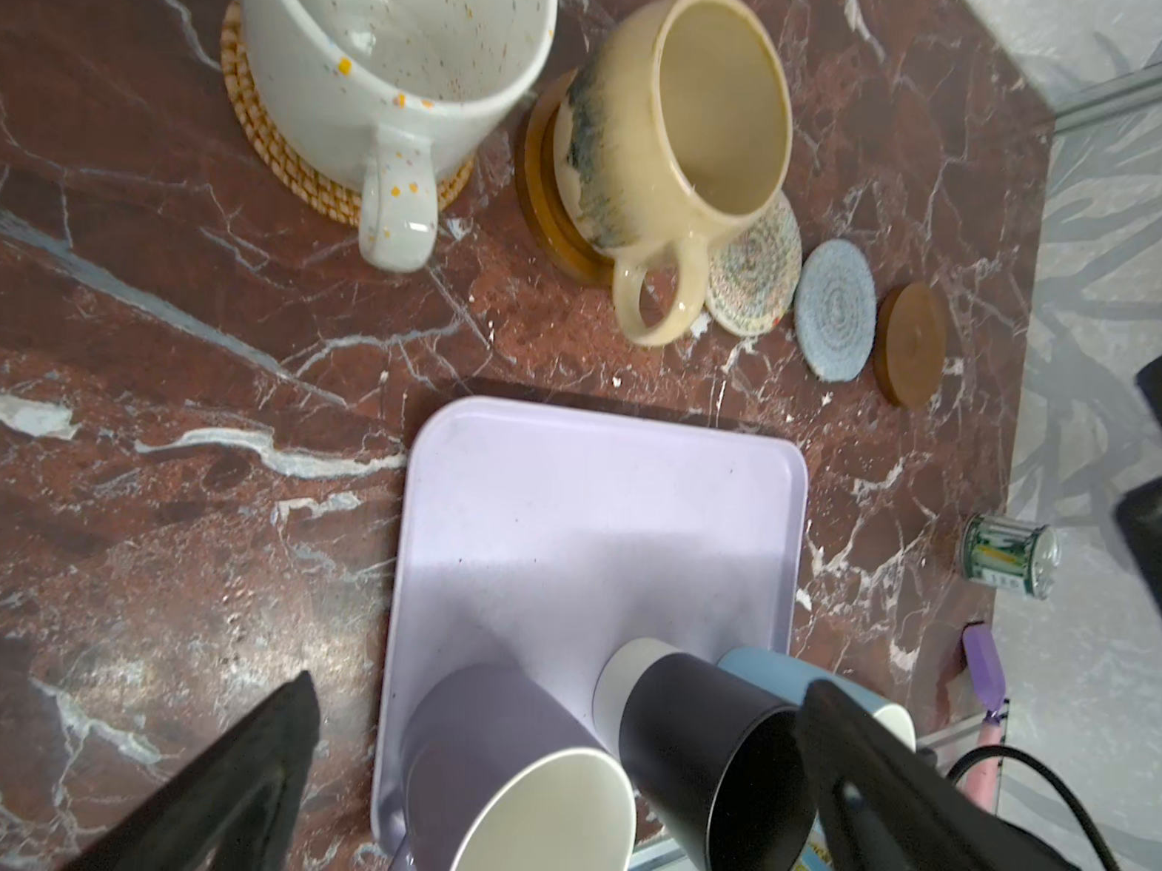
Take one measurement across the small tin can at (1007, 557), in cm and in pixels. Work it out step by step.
Physical size: about 7.1 cm
Edges: (1001, 588), (1015, 520)
Apparent size = sqrt((1015 - 1001)^2 + (588 - 520)^2) = 69 px
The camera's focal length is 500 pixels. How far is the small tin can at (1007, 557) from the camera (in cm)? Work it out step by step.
Depth = focal length * physical size / apparent size = 500 * 7.1 / 69 = 51.4 cm
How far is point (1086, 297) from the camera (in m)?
0.637
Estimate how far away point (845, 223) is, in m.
0.415
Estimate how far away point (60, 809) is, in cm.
18.8
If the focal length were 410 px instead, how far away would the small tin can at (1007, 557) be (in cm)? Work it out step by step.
Depth = focal length * physical size / apparent size = 410 * 7.1 / 69 = 42.2 cm
